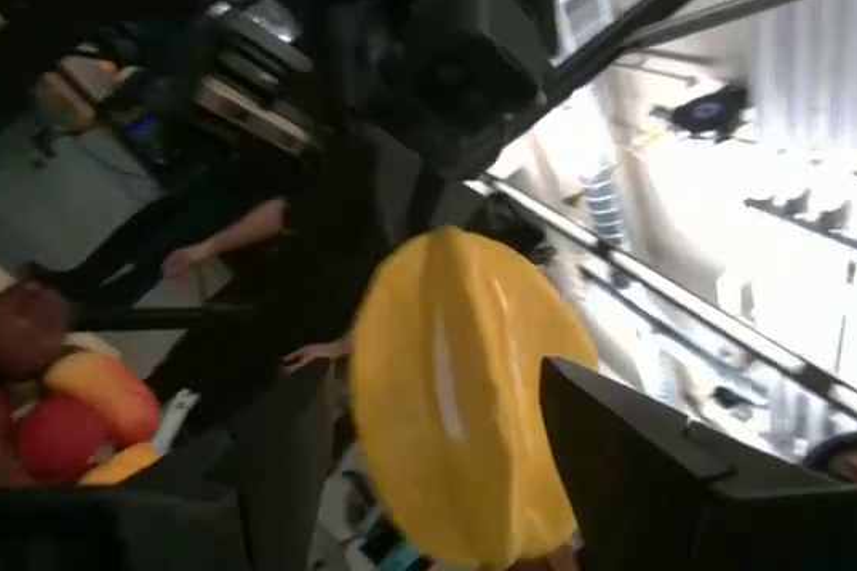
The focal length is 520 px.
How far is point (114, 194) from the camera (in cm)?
332.7
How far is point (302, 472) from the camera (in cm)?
8.1
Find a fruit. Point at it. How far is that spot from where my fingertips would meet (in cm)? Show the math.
Where the fingertips would meet: pixel (444, 378), depth: about 11.0 cm
Fruit: pixel (90, 376), depth: about 46.7 cm
Ahead = object depth - fingertip depth = 46.7 - 11.0 = 35.7 cm
Right of the fingertips: about -28.8 cm
Down from the fingertips: about 6.1 cm
Straight-line distance = sqrt(ahead^2 + right^2 + down^2) = sqrt(35.7^2 + (-28.8)^2 + 6.1^2) = 46.3 cm
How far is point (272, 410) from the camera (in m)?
0.078
